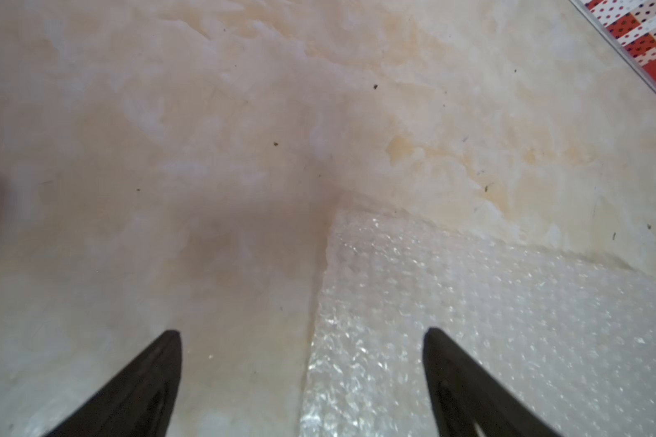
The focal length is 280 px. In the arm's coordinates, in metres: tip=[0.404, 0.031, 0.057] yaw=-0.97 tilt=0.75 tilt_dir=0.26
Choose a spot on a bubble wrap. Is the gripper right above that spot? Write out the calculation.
Bubble wrap: pixel (573, 329)
Where the gripper would land: (270, 316)
Gap right in the picture ≈ 0.209 m
Gap up in the picture ≈ -0.019 m
Picture right, in the arm's axes = (cos(yaw), sin(yaw)) = (cos(-0.97), sin(-0.97)) = (0.565, -0.825)
Picture up, in the arm's axes = (-sin(yaw), cos(yaw)) = (0.825, 0.565)
Move = gap right · picture right + gap up · picture up = 0.209 · (0.565, -0.825) + (-0.019) · (0.825, 0.565) = (0.102, -0.183) m
Target = tip + move = (0.404, 0.031) + (0.102, -0.183) = (0.506, -0.152) m
Distance to move = √(0.102² + (-0.183)²) = 0.210 m
Lined up (within 0.02 m)? 0.210 ≥ 0.02, so no
